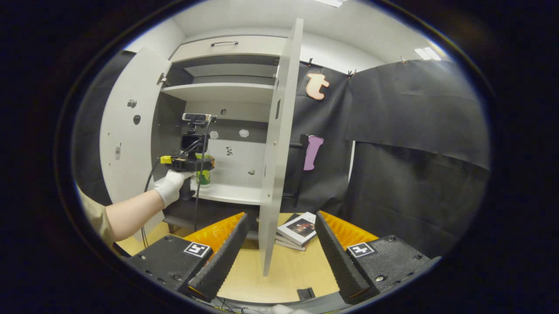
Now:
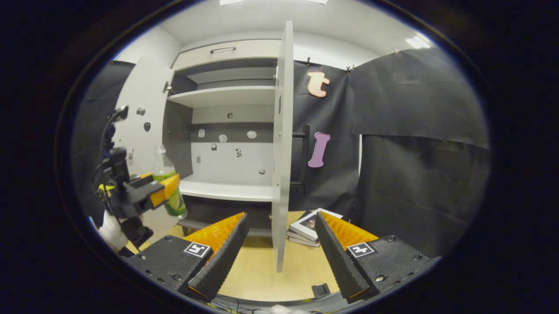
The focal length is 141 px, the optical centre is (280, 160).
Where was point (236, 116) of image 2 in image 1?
[230, 112]
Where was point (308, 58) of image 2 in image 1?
[310, 59]
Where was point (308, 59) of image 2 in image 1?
[310, 60]
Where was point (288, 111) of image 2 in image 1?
[288, 118]
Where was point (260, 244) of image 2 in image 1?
[247, 247]
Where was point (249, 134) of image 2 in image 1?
[241, 132]
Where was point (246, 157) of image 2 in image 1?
[236, 156]
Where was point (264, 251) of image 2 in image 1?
[251, 253]
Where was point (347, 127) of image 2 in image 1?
[341, 133]
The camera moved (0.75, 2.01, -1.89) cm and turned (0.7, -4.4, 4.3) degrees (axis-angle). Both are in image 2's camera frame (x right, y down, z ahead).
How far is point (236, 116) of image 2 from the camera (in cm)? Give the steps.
Match in image 1: (230, 112)
Lens distortion: too large to triangulate
Depth ~ 69.7 cm
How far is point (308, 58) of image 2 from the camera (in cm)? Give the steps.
Match in image 1: (310, 59)
Lens distortion: too large to triangulate
Depth ~ 89.9 cm
